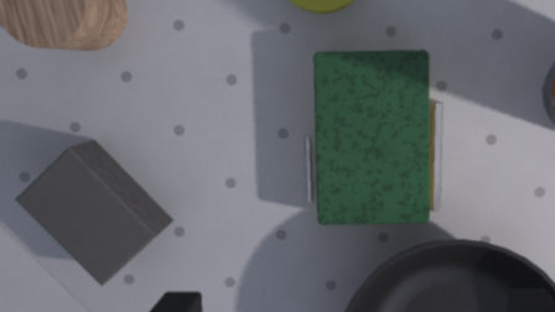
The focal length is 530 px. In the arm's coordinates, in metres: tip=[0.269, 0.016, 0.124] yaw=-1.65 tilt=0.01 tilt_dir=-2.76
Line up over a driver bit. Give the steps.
Driver bit: at (309, 168)
Where the gripper would land: (351, 164)
Offset right in the image: about -0.028 m
Offset up in the image: about -0.008 m
Image right, in the arm's axes = (cos(yaw), sin(yaw)) = (cos(-1.65), sin(-1.65)) = (-0.079, -0.997)
Image up, in the arm's axes = (-sin(yaw), cos(yaw)) = (0.997, -0.079)
Move = offset right * image right + offset up * image up = -0.028 * (-0.079, -0.997) + (-0.008) * (0.997, -0.079) = (-0.006, 0.029) m
Goal = tip + move = (0.269, 0.016) + (-0.006, 0.029) = (0.263, 0.045) m
Distance to move = sqrt((-0.006)^2 + 0.029^2) = 0.030 m
Lined up already (within 0.02 m)? 0.030 >= 0.02, so no
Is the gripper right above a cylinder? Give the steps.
Cylinder: at (60, 4)
Where the gripper would land: (351, 164)
Offset right in the image: about -0.163 m
Offset up in the image: about 0.098 m
Image right, in the arm's axes = (cos(yaw), sin(yaw)) = (cos(-1.65), sin(-1.65)) = (-0.079, -0.997)
Image up, in the arm's axes = (-sin(yaw), cos(yaw)) = (0.997, -0.079)
Move = offset right * image right + offset up * image up = -0.163 * (-0.079, -0.997) + 0.098 * (0.997, -0.079) = (0.111, 0.155) m
Goal = tip + move = (0.269, 0.016) + (0.111, 0.155) = (0.380, 0.171) m
Distance to move = sqrt(0.111^2 + 0.155^2) = 0.191 m
Lined up (within 0.02 m)? 0.191 >= 0.02, so no
